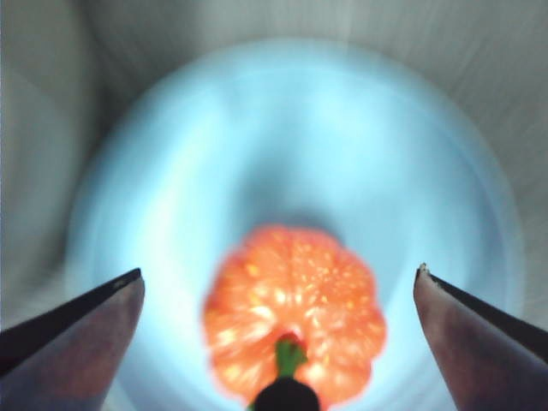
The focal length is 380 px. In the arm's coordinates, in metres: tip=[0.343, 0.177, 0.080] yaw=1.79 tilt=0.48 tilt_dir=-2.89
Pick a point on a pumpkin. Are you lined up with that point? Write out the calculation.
Pumpkin: at (295, 317)
Where the gripper would land: (280, 276)
Error right in the image: about 0.006 m
Error up in the image: about -0.016 m
Image right, in the arm's axes = (cos(yaw), sin(yaw)) = (cos(1.79), sin(1.79)) = (-0.217, 0.976)
Image up, in the arm's axes = (-sin(yaw), cos(yaw)) = (-0.976, -0.217)
Move = error right * image right + error up * image up = 0.006 * (-0.217, 0.976) + (-0.016) * (-0.976, -0.217) = (0.014, 0.009) m
Goal = tip + move = (0.343, 0.177) + (0.014, 0.009) = (0.357, 0.186) m
Distance to move = sqrt(0.014^2 + 0.009^2) = 0.017 m
Lined up (within 0.02 m)? 0.017 < 0.02, so yes
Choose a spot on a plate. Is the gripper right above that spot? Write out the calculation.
Plate: at (292, 128)
Where the gripper would land: (280, 276)
Error right in the image: about 0.005 m
Error up in the image: about 0.073 m
Image right, in the arm's axes = (cos(yaw), sin(yaw)) = (cos(1.79), sin(1.79)) = (-0.217, 0.976)
Image up, in the arm's axes = (-sin(yaw), cos(yaw)) = (-0.976, -0.217)
Move = error right * image right + error up * image up = 0.005 * (-0.217, 0.976) + 0.073 * (-0.976, -0.217) = (-0.072, -0.011) m
Goal = tip + move = (0.343, 0.177) + (-0.072, -0.011) = (0.271, 0.166) m
Distance to move = sqrt((-0.072)^2 + (-0.011)^2) = 0.073 m
Lined up (within 0.02 m)? 0.073 >= 0.02, so no
